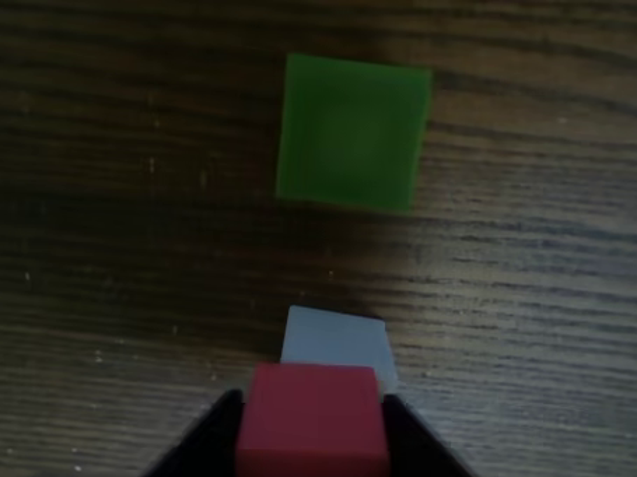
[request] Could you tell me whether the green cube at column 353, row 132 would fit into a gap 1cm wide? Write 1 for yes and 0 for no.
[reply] 0
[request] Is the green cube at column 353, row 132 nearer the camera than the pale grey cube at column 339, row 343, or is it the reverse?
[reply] That would be the green cube.
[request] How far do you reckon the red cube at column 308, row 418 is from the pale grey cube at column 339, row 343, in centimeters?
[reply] Best guess: 3.3cm.
